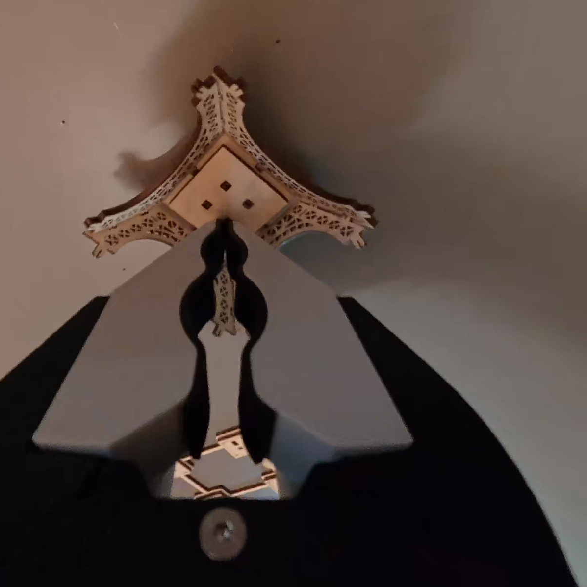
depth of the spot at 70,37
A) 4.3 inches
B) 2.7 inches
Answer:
A
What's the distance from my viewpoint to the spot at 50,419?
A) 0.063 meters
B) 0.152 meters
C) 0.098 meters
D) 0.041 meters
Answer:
A
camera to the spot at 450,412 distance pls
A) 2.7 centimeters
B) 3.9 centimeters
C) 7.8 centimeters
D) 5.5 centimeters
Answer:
C
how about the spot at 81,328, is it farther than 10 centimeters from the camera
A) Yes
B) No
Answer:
B
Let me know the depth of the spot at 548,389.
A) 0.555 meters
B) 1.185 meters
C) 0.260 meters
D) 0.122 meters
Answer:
C
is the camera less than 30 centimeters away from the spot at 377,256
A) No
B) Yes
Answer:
B
